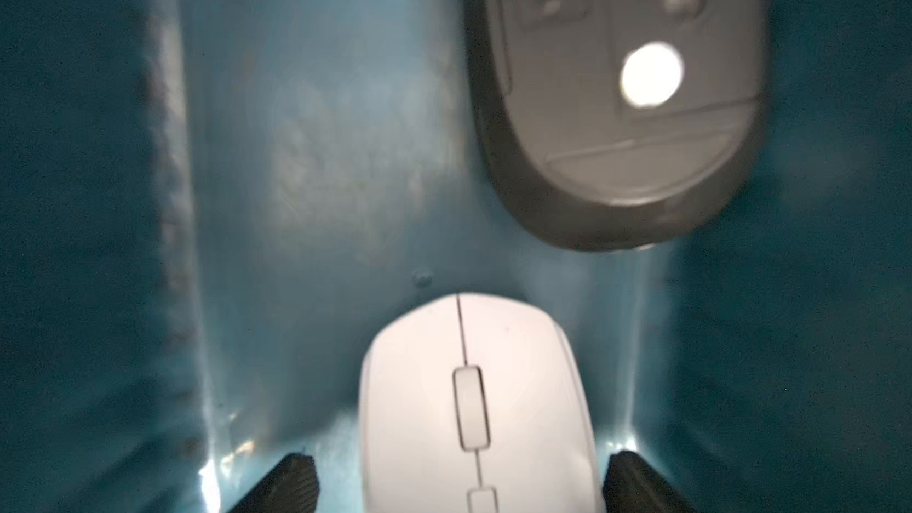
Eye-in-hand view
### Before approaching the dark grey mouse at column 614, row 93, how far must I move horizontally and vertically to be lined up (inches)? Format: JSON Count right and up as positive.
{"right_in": 1.2, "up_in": 3.3}

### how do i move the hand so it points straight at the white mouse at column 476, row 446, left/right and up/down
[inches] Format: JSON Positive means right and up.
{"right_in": 0.2, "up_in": 0.6}

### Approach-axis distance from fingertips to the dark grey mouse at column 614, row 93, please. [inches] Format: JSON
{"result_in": 0.5}

